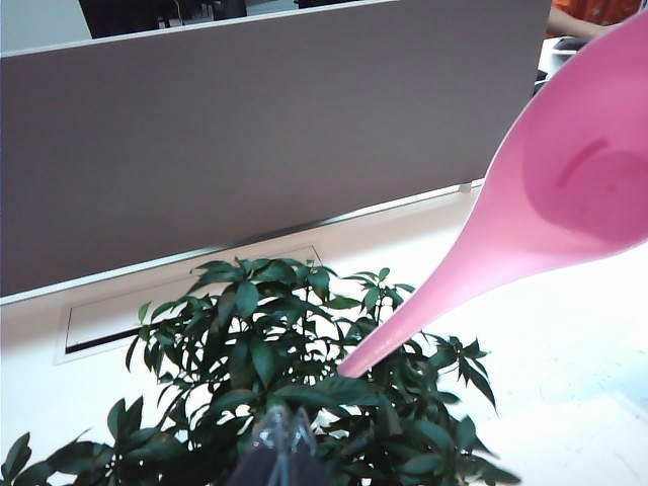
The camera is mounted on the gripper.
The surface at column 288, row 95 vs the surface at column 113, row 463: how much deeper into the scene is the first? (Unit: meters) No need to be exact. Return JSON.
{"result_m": 0.46}

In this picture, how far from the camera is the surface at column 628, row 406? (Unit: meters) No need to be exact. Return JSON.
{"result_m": 0.51}

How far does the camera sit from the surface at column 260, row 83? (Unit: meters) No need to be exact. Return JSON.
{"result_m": 0.65}

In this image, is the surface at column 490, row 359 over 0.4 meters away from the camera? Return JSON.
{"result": true}

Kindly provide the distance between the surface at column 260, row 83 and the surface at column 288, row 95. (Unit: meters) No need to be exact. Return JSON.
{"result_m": 0.04}

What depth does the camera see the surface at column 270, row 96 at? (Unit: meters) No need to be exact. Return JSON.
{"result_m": 0.67}

